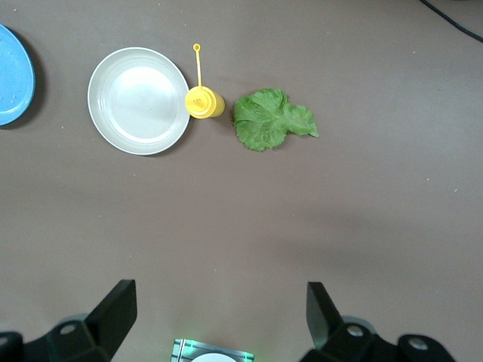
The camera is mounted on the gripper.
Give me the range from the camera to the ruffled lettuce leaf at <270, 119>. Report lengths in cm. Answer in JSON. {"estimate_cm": 56.5}
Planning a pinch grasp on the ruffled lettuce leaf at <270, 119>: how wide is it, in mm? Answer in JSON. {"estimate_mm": 145}
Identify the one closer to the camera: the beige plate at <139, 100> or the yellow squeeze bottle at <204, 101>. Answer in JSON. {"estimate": "yellow squeeze bottle"}
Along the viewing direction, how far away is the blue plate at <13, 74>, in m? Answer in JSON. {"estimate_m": 0.561}
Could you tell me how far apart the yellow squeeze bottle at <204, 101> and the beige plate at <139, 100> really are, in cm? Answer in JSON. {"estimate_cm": 21.1}
